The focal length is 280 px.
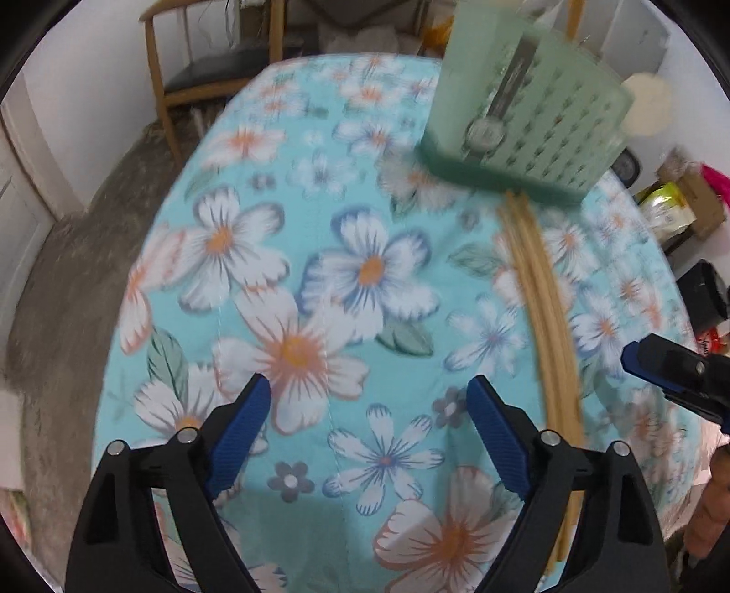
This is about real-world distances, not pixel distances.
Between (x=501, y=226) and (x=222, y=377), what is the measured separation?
18.3 centimetres

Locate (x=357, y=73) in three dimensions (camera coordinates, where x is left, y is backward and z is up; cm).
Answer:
(1.0, -25.4, 28.6)

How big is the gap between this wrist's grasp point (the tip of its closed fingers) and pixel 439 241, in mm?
87

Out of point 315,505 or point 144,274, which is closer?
point 315,505

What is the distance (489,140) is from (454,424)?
176 millimetres

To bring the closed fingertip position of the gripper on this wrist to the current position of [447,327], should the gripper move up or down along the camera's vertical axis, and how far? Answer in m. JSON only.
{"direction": "up", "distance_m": 0.025}

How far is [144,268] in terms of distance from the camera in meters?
0.121

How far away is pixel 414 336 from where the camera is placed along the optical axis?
0.128 metres

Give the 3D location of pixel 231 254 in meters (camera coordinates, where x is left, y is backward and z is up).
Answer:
(0.066, -0.126, 0.026)

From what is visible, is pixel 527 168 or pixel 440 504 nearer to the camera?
pixel 440 504

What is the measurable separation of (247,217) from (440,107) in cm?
15.3

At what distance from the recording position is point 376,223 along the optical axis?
15.2 cm

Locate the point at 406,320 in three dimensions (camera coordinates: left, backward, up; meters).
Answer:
(-0.019, -0.131, -0.006)

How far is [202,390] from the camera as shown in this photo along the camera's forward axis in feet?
0.328

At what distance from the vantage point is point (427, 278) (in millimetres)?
142

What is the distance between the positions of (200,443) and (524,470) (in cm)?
9.3

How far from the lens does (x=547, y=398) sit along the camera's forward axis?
117mm

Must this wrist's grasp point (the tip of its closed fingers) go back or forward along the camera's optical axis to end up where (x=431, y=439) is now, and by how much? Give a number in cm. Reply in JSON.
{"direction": "back", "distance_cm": 2.3}

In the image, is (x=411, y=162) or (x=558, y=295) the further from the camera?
(x=411, y=162)

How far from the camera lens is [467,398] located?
11.2cm

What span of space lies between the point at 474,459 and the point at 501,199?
0.574ft

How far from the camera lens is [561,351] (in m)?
0.129

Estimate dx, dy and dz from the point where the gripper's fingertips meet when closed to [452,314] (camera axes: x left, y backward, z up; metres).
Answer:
(-0.043, -0.004, 0.031)

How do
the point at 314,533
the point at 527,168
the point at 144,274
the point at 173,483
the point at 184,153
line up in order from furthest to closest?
the point at 184,153 > the point at 527,168 > the point at 144,274 > the point at 314,533 > the point at 173,483

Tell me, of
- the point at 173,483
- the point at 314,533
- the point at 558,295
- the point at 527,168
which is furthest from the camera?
the point at 527,168

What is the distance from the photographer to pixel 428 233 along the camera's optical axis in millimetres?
154

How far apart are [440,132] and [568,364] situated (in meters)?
0.176
